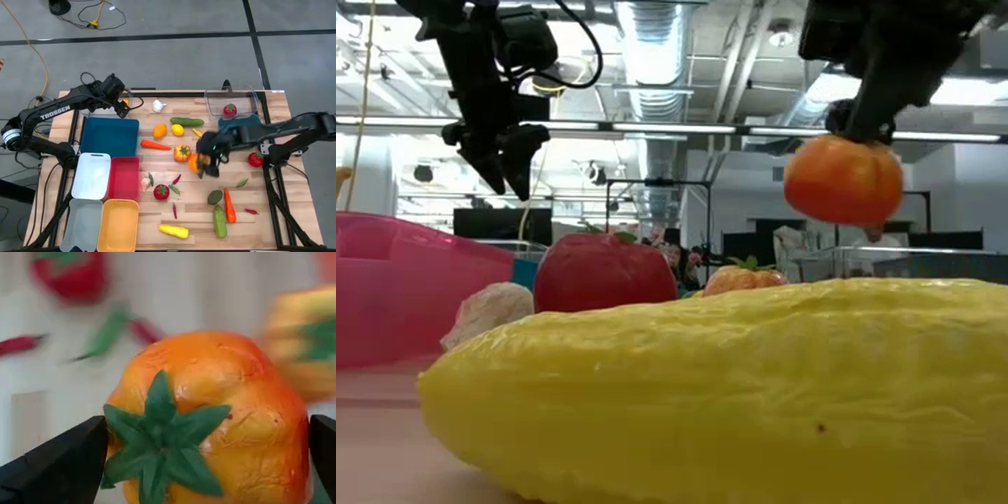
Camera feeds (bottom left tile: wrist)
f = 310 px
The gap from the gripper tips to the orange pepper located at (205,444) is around 2.0 centimetres.
